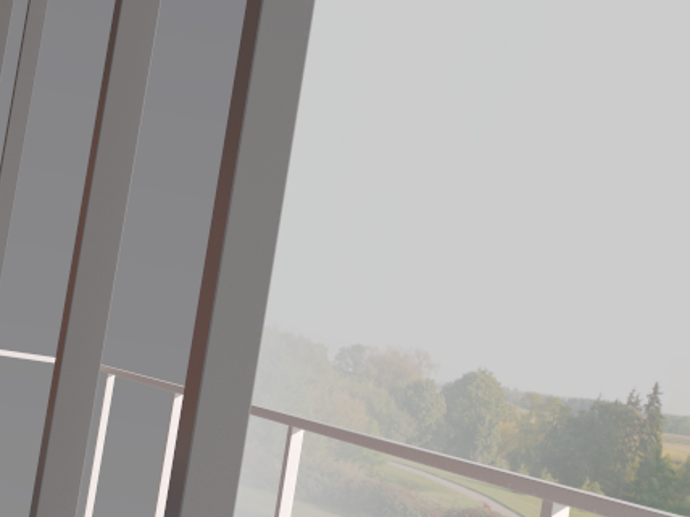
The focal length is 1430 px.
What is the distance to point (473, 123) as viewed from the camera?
23116 mm

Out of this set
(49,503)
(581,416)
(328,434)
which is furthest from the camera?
(581,416)

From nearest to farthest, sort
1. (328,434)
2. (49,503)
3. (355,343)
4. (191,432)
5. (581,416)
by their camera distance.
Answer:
(191,432) < (49,503) < (328,434) < (581,416) < (355,343)

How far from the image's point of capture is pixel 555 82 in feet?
74.5

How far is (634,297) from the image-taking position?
21.8 m

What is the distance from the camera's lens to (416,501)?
22.6 meters

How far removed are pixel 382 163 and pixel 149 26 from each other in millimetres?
22250

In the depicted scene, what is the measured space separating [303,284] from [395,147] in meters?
2.73

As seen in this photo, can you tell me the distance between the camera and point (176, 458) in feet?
3.26

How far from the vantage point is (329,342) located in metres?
23.5

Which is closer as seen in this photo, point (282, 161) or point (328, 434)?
point (282, 161)

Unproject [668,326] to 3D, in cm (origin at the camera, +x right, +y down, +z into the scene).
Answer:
(494, 103, 2156)

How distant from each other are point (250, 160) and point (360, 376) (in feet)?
73.3

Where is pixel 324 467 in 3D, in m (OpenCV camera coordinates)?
(-0.32, 3.41, 23.25)

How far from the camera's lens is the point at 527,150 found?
74.5 feet

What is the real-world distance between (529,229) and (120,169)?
70.2ft

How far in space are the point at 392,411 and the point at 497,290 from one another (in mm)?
2586

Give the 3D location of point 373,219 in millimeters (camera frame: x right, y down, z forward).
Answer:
(471, -633, 23518)

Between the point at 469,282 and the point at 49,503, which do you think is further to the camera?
the point at 469,282

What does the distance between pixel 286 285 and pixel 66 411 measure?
22576 millimetres

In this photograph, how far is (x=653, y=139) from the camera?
22017mm

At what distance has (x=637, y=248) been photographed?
21881mm

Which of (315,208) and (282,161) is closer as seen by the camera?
(282,161)
